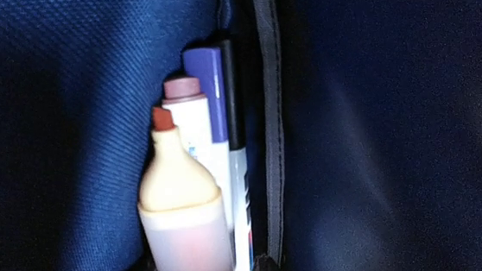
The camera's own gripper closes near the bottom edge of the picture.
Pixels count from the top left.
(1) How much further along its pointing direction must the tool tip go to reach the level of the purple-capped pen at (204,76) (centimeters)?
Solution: about 1.3 centimeters
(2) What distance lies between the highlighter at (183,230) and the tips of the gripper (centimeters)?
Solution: about 3.4 centimeters
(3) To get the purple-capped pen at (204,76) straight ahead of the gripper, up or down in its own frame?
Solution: up
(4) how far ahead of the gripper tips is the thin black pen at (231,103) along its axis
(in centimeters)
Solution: about 1.6 centimeters
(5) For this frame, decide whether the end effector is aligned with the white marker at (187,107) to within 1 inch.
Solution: no
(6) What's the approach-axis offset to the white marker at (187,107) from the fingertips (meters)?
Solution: about 0.005 meters
